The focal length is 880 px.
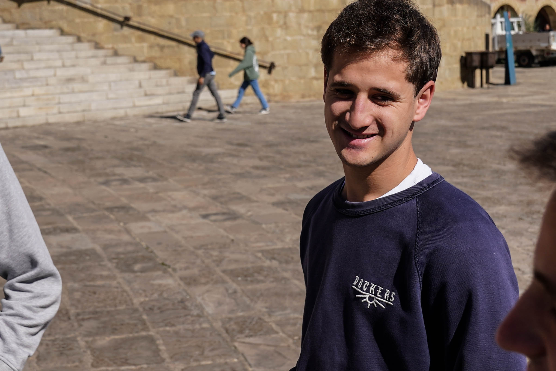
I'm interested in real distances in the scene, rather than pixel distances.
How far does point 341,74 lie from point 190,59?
1759 centimetres

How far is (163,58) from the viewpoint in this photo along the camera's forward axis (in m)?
19.1

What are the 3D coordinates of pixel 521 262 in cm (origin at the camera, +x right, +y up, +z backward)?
(170, -54, -625)

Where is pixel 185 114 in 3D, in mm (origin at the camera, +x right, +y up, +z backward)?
(-1611, 1246, -15421)

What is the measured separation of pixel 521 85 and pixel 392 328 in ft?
69.6

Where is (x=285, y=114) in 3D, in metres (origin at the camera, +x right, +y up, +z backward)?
(0.14, 1.29, -16.01)

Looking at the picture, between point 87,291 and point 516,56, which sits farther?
point 516,56

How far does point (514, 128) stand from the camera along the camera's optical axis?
13.2 meters

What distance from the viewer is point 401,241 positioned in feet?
5.24

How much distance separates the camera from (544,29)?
5333cm

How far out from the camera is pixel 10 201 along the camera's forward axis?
2.16m

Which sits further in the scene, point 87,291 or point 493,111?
point 493,111

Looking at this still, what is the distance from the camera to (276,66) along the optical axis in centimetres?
1943

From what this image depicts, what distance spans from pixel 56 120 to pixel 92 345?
429 inches

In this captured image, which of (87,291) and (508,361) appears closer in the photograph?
(508,361)

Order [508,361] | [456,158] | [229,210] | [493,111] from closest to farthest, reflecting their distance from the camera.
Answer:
[508,361], [229,210], [456,158], [493,111]

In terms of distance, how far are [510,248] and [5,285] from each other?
16.8ft

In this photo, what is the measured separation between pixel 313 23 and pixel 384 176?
18.1 meters

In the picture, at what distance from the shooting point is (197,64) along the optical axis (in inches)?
602

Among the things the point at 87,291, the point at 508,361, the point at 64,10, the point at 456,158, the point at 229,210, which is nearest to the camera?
the point at 508,361

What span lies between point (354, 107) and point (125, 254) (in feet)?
16.8

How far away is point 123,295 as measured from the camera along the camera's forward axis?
5669mm

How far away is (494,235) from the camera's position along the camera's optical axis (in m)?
1.61
